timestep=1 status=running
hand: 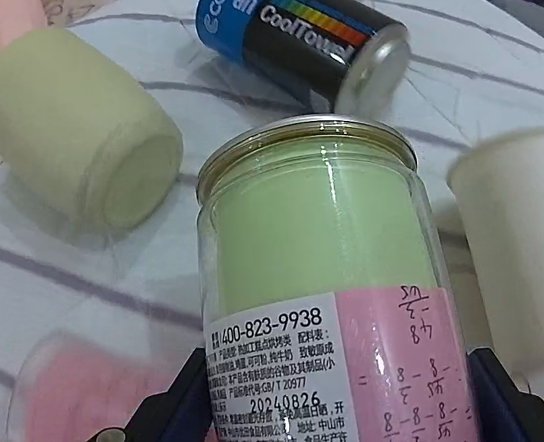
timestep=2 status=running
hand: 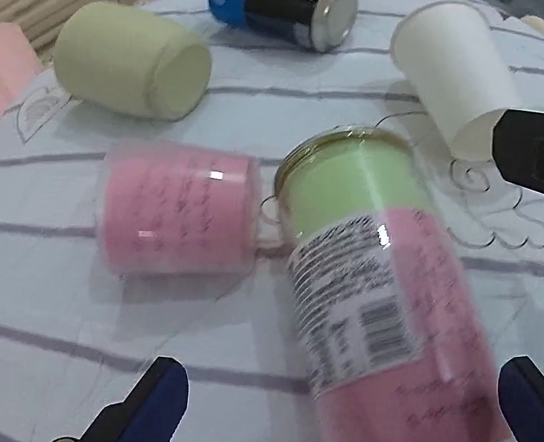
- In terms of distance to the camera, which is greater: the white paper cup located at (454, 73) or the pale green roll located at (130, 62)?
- The pale green roll
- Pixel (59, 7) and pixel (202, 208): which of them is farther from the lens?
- Pixel (59, 7)
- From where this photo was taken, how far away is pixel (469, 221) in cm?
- 20.4 cm
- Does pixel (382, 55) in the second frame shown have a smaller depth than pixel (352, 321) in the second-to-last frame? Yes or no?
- No
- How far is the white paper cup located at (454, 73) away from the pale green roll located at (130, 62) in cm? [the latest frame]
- 19.3 cm
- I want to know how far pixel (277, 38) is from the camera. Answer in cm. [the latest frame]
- 31.3 cm
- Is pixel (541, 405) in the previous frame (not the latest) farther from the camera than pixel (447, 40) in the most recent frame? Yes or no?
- No
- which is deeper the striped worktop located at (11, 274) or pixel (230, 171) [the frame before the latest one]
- The striped worktop located at (11, 274)
